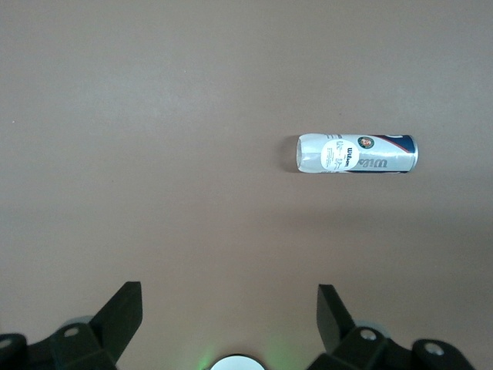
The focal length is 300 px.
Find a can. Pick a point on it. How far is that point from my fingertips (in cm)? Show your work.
Where the fingertips would meet: pixel (230, 301), depth ≈ 16.4 cm
Can: pixel (322, 153), depth ≈ 54.4 cm
Ahead = object depth - fingertip depth = 54.4 - 16.4 = 38.0 cm
Right of the fingertips ≈ 14.4 cm
Down from the fingertips ≈ -12.5 cm
Straight-line distance = √(ahead² + right² + down²) = √(38.0² + 14.4² + (-12.5)²) = 42.5 cm
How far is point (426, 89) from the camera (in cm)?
59.1
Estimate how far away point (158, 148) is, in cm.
61.6
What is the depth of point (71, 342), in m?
0.098
